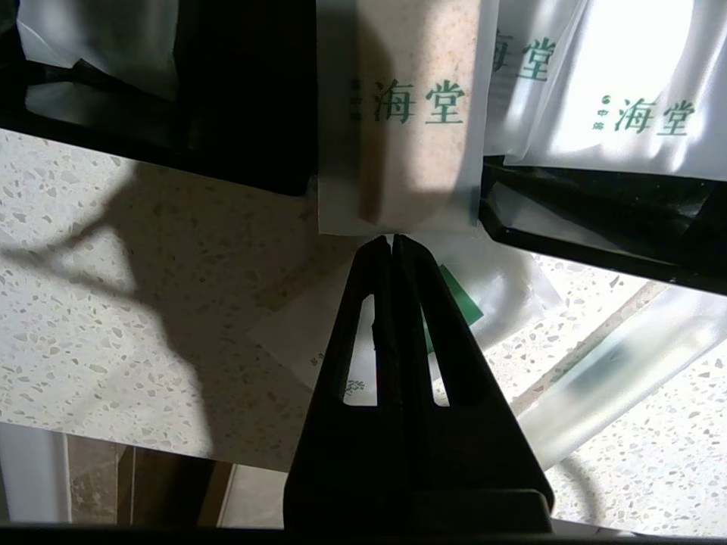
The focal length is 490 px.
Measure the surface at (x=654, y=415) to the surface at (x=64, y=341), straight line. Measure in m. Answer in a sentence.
The distance from the surface at (x=654, y=415) to the surface at (x=64, y=341) is 0.250 metres.
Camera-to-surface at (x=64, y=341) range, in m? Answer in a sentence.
The distance from the camera to the surface at (x=64, y=341) is 0.194 metres.
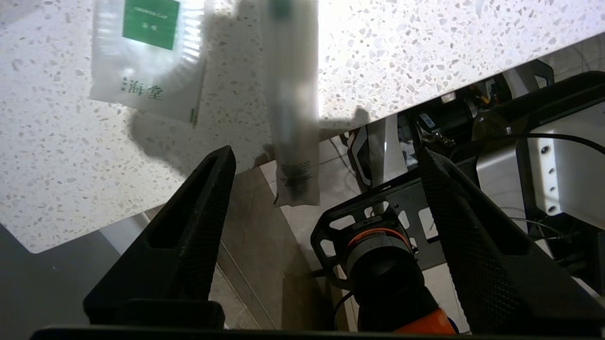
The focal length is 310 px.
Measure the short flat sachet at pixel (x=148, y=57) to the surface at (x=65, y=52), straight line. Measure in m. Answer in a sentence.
The distance from the short flat sachet at pixel (x=148, y=57) to the surface at (x=65, y=52) is 0.058 metres.
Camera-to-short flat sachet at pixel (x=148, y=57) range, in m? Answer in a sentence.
The distance from the camera to the short flat sachet at pixel (x=148, y=57) is 0.188 metres.
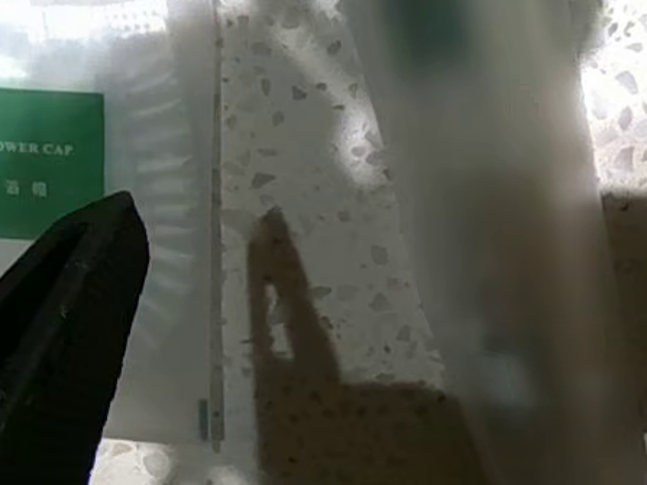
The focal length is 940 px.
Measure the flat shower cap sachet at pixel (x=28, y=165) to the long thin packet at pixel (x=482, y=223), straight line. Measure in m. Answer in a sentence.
The distance from the flat shower cap sachet at pixel (x=28, y=165) to the long thin packet at pixel (x=482, y=223) is 0.084 metres.
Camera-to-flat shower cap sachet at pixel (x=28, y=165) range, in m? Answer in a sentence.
The distance from the camera to the flat shower cap sachet at pixel (x=28, y=165) is 0.180 metres.
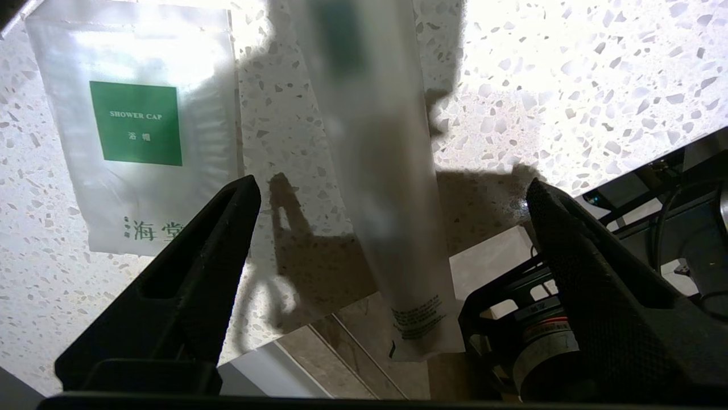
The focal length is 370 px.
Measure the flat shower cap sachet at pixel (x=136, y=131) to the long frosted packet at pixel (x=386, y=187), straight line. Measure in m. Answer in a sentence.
The distance from the flat shower cap sachet at pixel (x=136, y=131) to the long frosted packet at pixel (x=386, y=187) is 0.094 metres.
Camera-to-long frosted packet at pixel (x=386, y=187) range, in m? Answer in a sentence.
The distance from the camera to the long frosted packet at pixel (x=386, y=187) is 0.141 metres.
